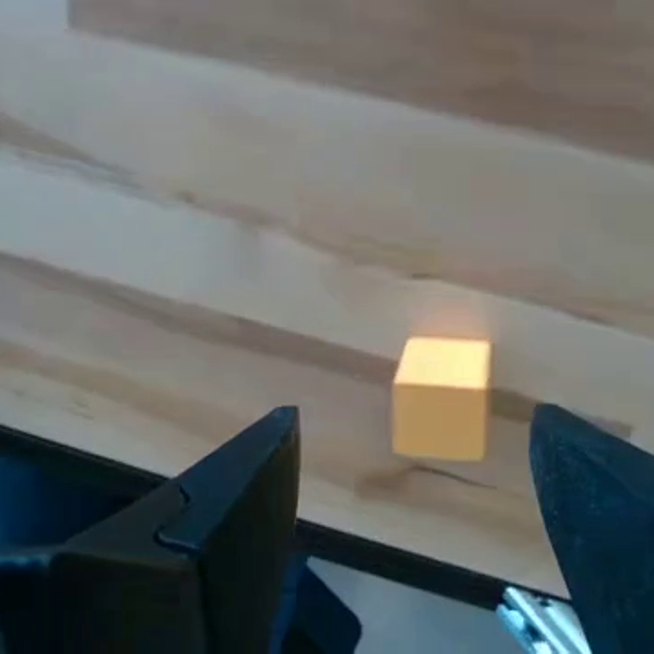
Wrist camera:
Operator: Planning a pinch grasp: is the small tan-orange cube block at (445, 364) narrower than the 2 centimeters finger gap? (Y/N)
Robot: N
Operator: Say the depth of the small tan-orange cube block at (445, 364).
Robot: 19.8 centimeters
